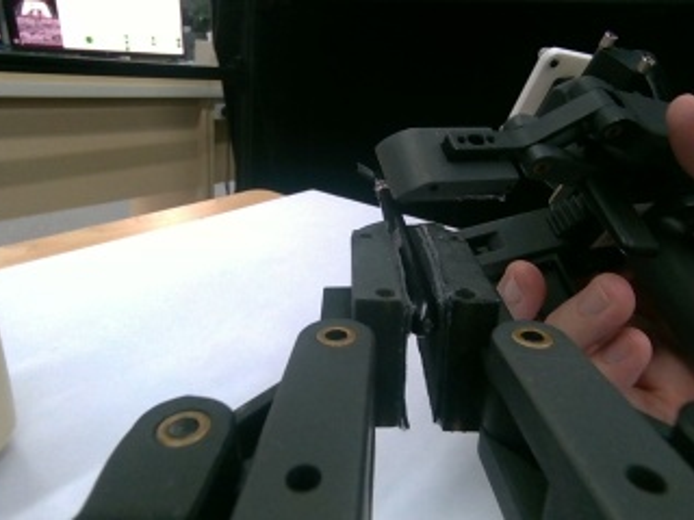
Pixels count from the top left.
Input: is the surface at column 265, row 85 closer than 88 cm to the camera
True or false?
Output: false
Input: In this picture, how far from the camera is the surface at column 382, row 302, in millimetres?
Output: Close to 83 mm.
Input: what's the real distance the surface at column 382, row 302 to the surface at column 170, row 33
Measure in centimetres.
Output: Best guess: 221.2 cm.
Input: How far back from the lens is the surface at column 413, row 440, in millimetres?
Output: About 242 mm from the camera.
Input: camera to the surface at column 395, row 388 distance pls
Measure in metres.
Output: Somewhere near 0.086 m.
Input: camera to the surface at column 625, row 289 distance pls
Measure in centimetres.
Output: Depth: 15.2 cm.
